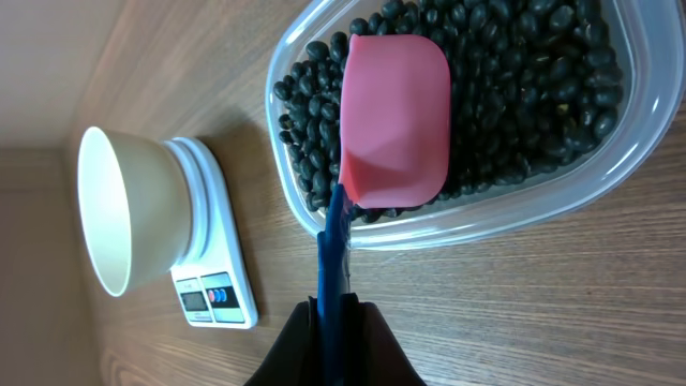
After spinning the image half a turn, is the scale at 208,272 on the left-hand side? Answer: No
Which side should I shove the scale at 208,272 from, left or right, so it slides out of the frame across the closer side edge? Answer: Right
